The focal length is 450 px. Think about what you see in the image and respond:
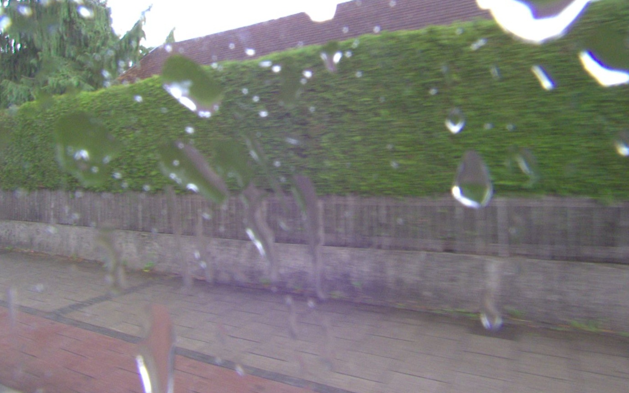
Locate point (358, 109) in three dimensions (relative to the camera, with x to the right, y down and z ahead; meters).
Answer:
(0.44, -0.87, 4.58)

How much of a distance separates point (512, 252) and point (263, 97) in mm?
3005

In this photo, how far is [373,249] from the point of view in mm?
4724

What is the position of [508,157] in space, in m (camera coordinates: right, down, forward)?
(1.69, -0.33, 4.00)

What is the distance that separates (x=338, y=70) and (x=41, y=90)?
8.13 metres

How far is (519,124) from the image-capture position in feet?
13.0

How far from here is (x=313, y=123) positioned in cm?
479

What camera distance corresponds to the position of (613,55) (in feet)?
12.0

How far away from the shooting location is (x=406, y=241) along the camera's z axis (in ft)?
14.7

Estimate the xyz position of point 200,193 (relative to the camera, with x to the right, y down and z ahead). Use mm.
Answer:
(-1475, -40, 5654)

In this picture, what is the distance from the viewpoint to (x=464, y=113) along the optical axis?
162 inches

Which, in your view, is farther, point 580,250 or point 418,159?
point 418,159

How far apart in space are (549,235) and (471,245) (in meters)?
0.63

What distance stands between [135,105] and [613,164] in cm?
557

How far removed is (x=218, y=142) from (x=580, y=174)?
3753 millimetres

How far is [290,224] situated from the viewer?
5.06m

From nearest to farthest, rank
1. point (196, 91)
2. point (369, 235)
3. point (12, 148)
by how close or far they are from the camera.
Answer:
point (369, 235) → point (196, 91) → point (12, 148)

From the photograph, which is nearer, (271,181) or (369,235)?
(369,235)

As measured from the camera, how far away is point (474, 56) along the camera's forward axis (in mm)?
4097

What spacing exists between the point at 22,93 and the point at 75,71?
128cm

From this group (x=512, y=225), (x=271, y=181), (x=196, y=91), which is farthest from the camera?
(x=196, y=91)

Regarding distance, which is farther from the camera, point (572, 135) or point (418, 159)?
point (418, 159)

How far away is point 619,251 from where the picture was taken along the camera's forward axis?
374 cm
